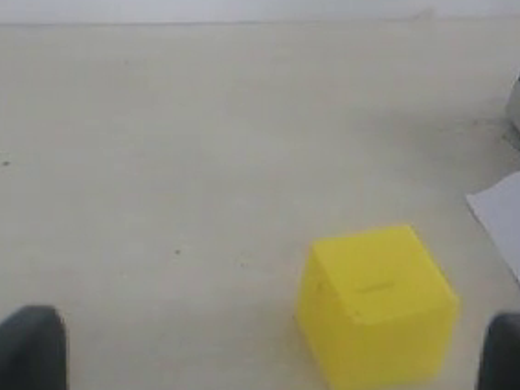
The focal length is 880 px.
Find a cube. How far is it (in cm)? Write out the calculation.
Location: (377, 304)
Edge pixels: (359, 234), (395, 384)
Size in pixels = sqrt((395 - 359)^2 + (384 - 234)^2) = 154 px
Actual size ≈ 8.3 cm
Depth = focal length * actual size / size in pixels = 880 * 8.3 / 154 = 47.4 cm
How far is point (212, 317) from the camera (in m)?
0.506
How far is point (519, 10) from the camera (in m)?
0.809
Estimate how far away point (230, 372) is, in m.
0.479
